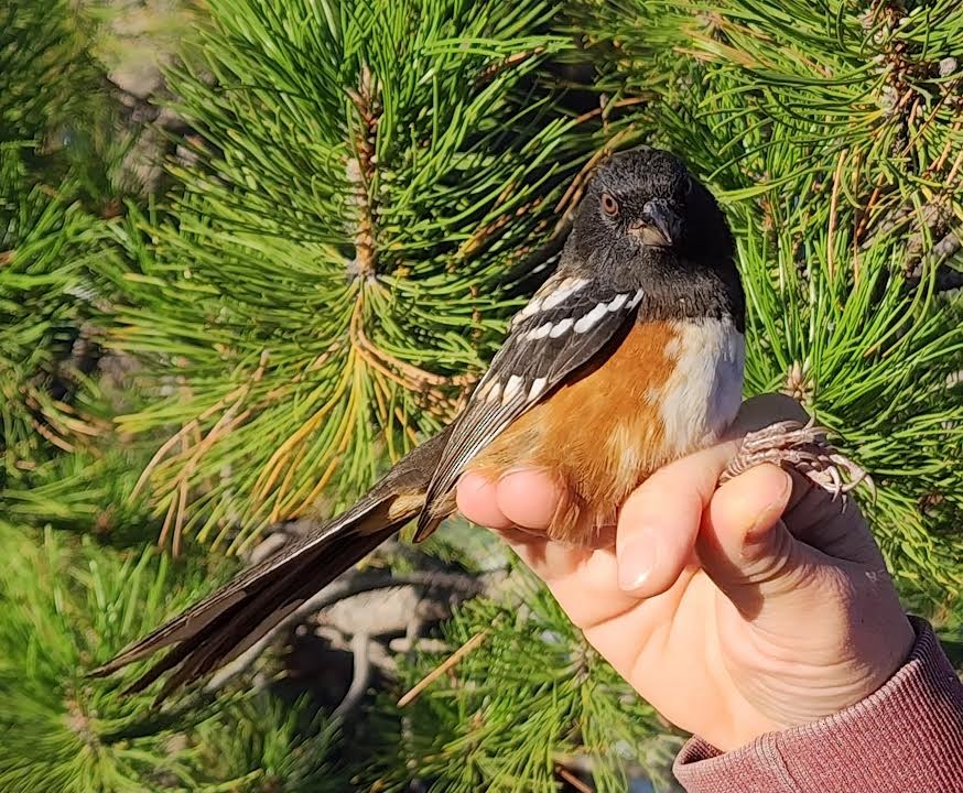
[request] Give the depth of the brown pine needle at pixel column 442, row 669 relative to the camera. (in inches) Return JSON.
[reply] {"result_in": 14.9}
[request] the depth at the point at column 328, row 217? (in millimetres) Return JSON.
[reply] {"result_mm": 326}
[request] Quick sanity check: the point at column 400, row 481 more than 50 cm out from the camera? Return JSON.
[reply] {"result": false}
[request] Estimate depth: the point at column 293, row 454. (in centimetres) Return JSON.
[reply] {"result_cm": 33.6}
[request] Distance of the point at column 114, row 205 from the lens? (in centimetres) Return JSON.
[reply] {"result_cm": 37.4}
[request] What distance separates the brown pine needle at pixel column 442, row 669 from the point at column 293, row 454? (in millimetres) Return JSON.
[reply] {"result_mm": 75}
